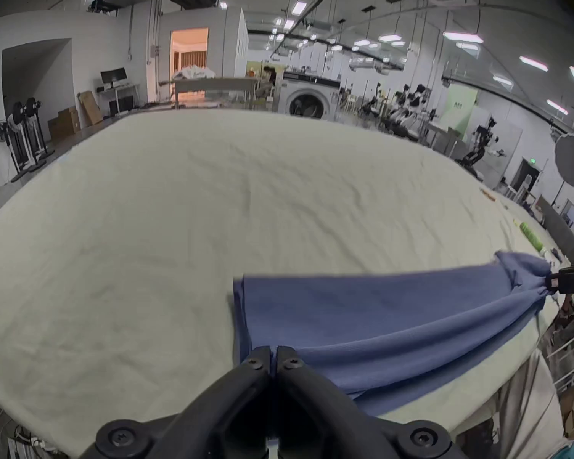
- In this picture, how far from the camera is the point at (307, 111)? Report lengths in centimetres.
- 208.2 cm.
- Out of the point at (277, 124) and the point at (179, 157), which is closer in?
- The point at (179, 157).
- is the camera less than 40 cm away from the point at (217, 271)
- Yes.
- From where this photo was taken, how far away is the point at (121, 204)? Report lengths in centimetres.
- 24.4 cm.
